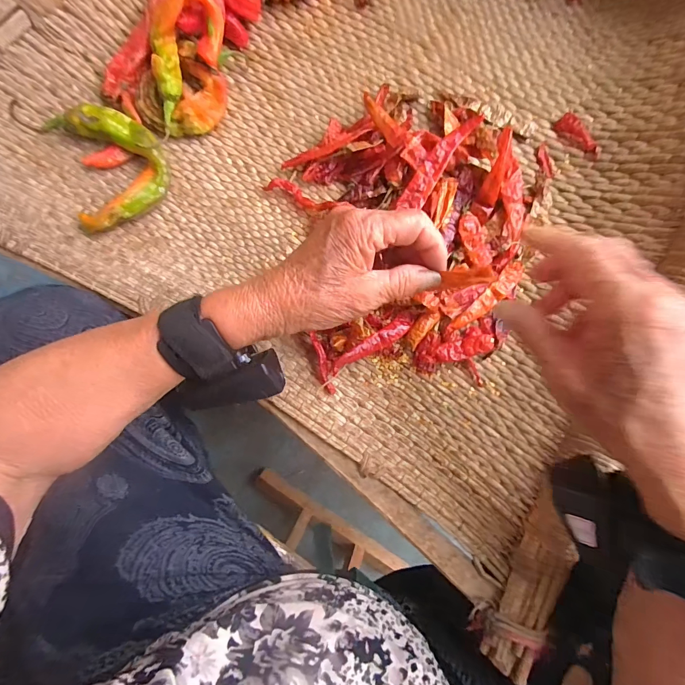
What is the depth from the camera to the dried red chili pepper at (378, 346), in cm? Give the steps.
Edges: (332, 375), (417, 314)
Real size parallel to the image plane ≈ 9.1 cm
Size in the image = √((417 - 332)² + (375 - 314)²) = 105 px
Focal length ≈ 360 px
Distance from the camera = focal length × real size / size in the image = 360 × 9.1 / 105 = 31.2 cm
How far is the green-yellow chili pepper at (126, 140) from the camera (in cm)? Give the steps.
Edges: (84, 103), (130, 220)
Real size parallel to the image plane ≈ 11.6 cm
Size in the image = √((130 - 84)² + (220 - 103)²) = 126 px
Distance from the camera = focal length × real size / size in the image = 360 × 11.6 / 126 = 33.1 cm
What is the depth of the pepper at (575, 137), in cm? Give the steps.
Edges: (559, 117), (597, 155)
Real size parallel to the image plane ≈ 5.2 cm
Size in the image = √((597 - 559)² + (155 - 117)²) = 54 px
Distance from the camera = focal length × real size / size in the image = 360 × 5.2 / 54 = 34.7 cm
